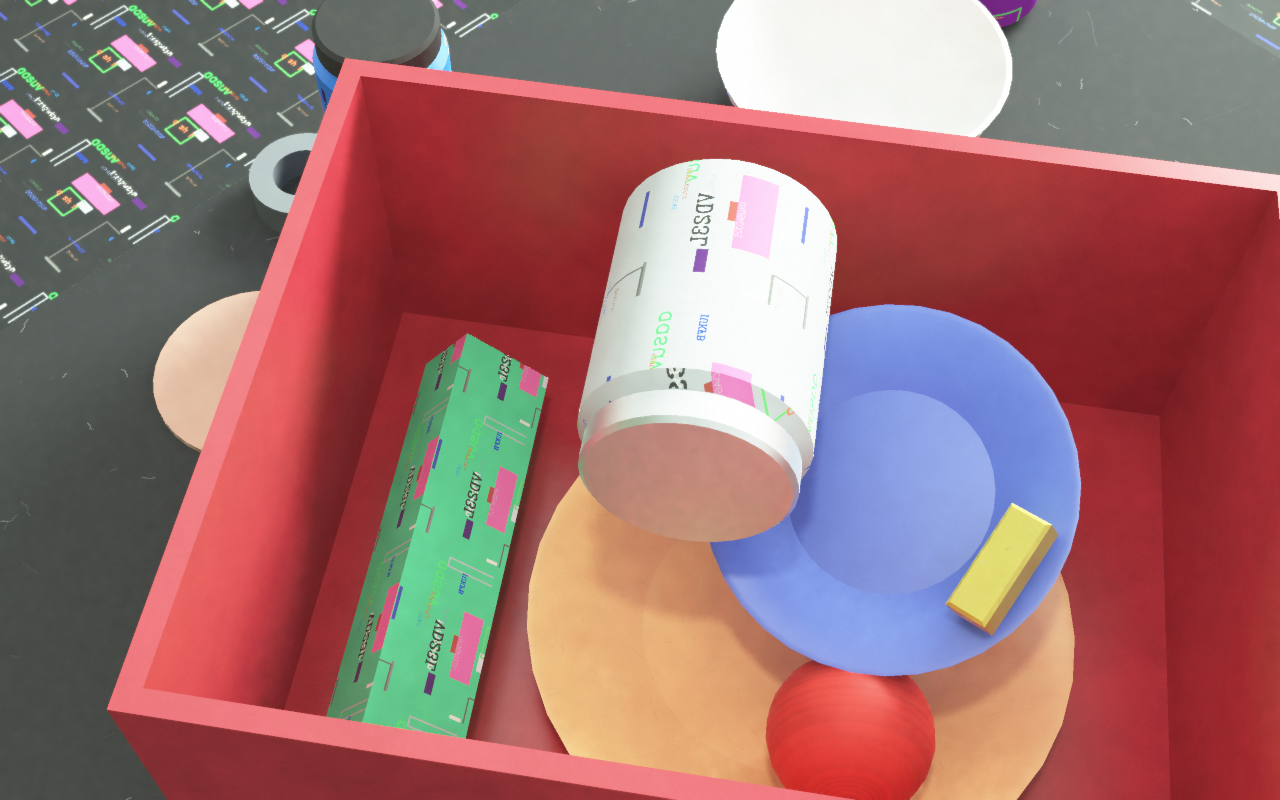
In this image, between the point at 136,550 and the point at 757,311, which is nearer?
the point at 757,311

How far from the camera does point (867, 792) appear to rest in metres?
0.623

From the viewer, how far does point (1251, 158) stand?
886 millimetres

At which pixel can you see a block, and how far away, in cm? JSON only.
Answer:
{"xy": [1002, 569], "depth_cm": 61.2}

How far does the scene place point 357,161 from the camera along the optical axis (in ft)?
2.262

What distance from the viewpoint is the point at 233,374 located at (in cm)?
59.0

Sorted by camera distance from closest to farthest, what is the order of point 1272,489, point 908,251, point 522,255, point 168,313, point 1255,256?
point 1272,489 → point 1255,256 → point 908,251 → point 522,255 → point 168,313

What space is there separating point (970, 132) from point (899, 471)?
0.271 meters

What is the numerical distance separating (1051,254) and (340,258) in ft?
1.016

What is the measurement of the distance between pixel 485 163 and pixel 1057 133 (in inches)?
14.08

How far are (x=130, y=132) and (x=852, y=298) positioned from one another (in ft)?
4.119

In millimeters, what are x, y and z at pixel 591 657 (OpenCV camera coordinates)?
(-21, 112, 697)

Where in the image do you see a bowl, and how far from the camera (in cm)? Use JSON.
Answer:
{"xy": [868, 61], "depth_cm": 91.6}

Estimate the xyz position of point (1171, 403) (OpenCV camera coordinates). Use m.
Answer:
(0.256, 0.002, 0.767)

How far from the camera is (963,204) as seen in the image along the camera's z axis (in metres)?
0.683

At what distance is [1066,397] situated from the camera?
78.6 centimetres

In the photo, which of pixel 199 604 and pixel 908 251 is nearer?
pixel 199 604

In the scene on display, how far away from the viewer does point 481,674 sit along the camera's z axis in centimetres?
70.5

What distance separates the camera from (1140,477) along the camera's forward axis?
767 mm
